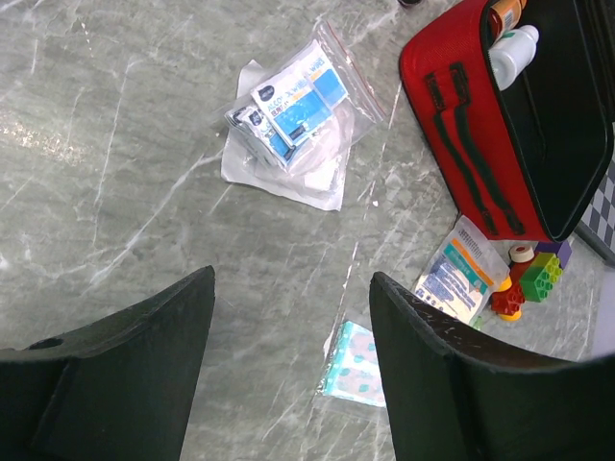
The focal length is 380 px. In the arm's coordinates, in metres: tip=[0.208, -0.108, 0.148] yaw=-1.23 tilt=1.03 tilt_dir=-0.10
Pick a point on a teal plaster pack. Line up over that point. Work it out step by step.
Teal plaster pack: pixel (357, 365)
Spot straight below the gripper: (182, 257)
Offset right in the picture ~ 0.161 m
Offset up in the picture ~ -0.105 m
Picture right, in the arm's axes = (cos(yaw), sin(yaw)) = (cos(-1.23), sin(-1.23)) = (0.334, -0.942)
Picture up, in the arm's axes = (-sin(yaw), cos(yaw)) = (0.942, 0.334)
Move = offset right * picture right + offset up * picture up = 0.161 * (0.334, -0.942) + (-0.105) * (0.942, 0.334) = (-0.045, -0.187) m
New position = tip + move = (0.208, -0.108) + (-0.045, -0.187) = (0.163, -0.295) m
Distance to move = sqrt((-0.045)**2 + (-0.187)**2) = 0.192 m
Lined up to begin with (within 0.02 m)? 0.192 >= 0.02, so no
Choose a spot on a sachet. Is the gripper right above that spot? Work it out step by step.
Sachet: pixel (465, 271)
Spot straight below the gripper: (182, 257)
Offset right in the picture ~ 0.307 m
Offset up in the picture ~ -0.022 m
Picture right, in the arm's axes = (cos(yaw), sin(yaw)) = (cos(-1.23), sin(-1.23)) = (0.334, -0.942)
Picture up, in the arm's axes = (-sin(yaw), cos(yaw)) = (0.942, 0.334)
Move = offset right * picture right + offset up * picture up = 0.307 * (0.334, -0.942) + (-0.022) * (0.942, 0.334) = (0.082, -0.297) m
New position = tip + move = (0.208, -0.108) + (0.082, -0.297) = (0.290, -0.405) m
Distance to move = sqrt(0.082**2 + (-0.297)**2) = 0.308 m
Lined up (within 0.02 m)? 0.308 >= 0.02, so no
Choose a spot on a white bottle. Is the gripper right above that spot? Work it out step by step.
White bottle: pixel (509, 53)
Spot straight below the gripper: (182, 257)
Offset right in the picture ~ 0.329 m
Offset up in the picture ~ 0.215 m
Picture right, in the arm's axes = (cos(yaw), sin(yaw)) = (cos(-1.23), sin(-1.23)) = (0.334, -0.942)
Picture up, in the arm's axes = (-sin(yaw), cos(yaw)) = (0.942, 0.334)
Move = offset right * picture right + offset up * picture up = 0.329 * (0.334, -0.942) + 0.215 * (0.942, 0.334) = (0.312, -0.238) m
New position = tip + move = (0.208, -0.108) + (0.312, -0.238) = (0.520, -0.346) m
Distance to move = sqrt(0.312**2 + (-0.238)**2) = 0.392 m
Lined up (within 0.02 m)? 0.392 >= 0.02, so no
